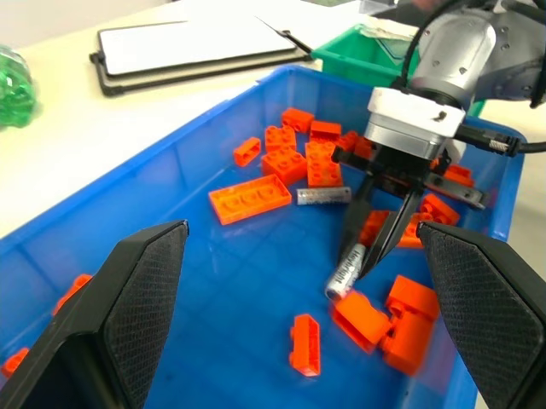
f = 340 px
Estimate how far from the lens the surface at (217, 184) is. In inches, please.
11.6 in
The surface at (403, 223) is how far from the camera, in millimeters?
229 mm
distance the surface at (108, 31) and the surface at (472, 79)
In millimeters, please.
565 mm
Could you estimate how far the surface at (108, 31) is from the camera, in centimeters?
55.1 cm
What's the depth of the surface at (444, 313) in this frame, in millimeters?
88 mm
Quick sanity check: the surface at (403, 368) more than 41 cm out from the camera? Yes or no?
no
